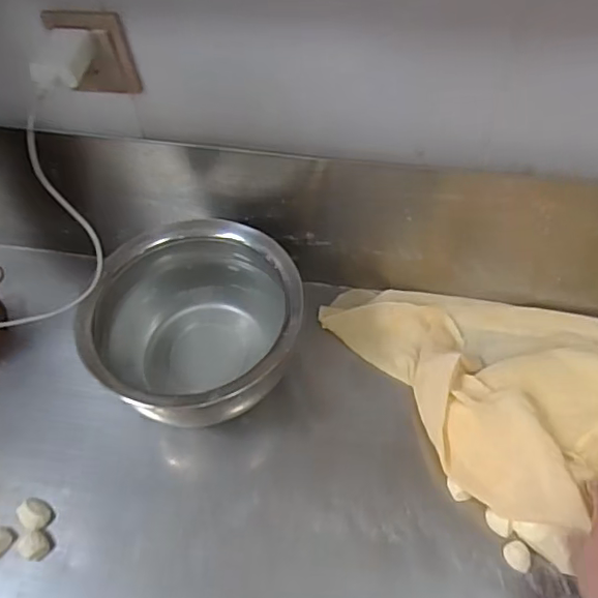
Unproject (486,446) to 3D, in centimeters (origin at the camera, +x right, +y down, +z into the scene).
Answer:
(21.3, 16.7, 66.5)

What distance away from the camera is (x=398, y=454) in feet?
2.35

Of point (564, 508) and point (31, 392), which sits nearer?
point (564, 508)

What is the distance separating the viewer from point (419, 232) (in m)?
0.76

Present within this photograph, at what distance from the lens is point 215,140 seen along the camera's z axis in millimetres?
739

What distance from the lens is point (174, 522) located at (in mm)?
678

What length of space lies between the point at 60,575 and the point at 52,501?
84mm

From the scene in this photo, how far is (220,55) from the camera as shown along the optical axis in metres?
0.69

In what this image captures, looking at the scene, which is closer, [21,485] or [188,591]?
[188,591]

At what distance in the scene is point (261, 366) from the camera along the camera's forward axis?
2.090ft

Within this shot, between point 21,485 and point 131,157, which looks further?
point 131,157

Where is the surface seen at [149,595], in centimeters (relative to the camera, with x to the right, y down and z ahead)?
(-16.2, 32.2, 63.7)

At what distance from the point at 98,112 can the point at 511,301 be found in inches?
22.45

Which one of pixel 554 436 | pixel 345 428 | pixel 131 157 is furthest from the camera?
pixel 131 157

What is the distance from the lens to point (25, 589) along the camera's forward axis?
2.135ft

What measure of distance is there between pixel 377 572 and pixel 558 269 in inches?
16.75

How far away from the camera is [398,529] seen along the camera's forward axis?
664 mm

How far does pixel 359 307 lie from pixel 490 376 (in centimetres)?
20.0

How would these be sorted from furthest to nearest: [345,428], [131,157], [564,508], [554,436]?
1. [131,157]
2. [345,428]
3. [554,436]
4. [564,508]

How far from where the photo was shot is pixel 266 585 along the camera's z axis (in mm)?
635

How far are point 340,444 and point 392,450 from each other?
64mm

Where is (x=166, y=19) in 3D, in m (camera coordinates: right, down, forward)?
(-0.147, -0.309, 0.647)

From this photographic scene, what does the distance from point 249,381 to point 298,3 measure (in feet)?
1.45
